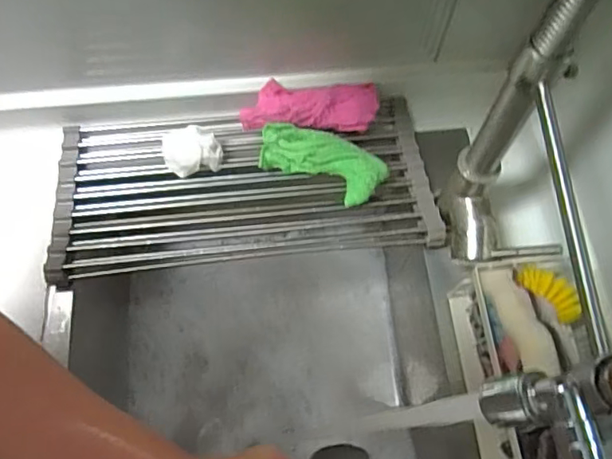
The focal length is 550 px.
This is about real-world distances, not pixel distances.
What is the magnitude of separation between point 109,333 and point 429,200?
0.433 m

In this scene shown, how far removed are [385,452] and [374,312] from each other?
16.7 cm

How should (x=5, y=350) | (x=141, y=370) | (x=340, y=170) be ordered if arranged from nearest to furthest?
(x=5, y=350)
(x=340, y=170)
(x=141, y=370)

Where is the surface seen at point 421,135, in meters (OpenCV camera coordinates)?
(0.130, -0.106, 0.610)

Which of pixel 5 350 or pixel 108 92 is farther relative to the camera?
pixel 108 92

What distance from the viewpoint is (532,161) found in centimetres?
55.4

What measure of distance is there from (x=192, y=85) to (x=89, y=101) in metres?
0.107

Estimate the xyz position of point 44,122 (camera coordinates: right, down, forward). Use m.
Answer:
(-0.272, -0.111, 0.568)

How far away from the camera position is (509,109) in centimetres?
39.3

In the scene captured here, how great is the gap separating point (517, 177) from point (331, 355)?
1.035 ft

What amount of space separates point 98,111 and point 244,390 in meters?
0.366

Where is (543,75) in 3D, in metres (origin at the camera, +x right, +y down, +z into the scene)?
(0.150, -0.097, 0.345)

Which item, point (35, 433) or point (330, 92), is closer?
point (35, 433)

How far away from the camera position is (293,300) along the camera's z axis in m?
0.701

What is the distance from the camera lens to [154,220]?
54.6 centimetres

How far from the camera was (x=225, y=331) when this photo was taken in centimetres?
68.8

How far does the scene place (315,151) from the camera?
0.536 meters

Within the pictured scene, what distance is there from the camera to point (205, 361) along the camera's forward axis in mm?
677

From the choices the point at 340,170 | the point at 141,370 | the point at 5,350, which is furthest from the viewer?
the point at 141,370

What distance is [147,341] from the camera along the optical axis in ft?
2.274

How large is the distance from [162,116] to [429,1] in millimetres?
306

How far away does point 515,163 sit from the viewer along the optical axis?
565 mm

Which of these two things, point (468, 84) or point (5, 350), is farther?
point (468, 84)
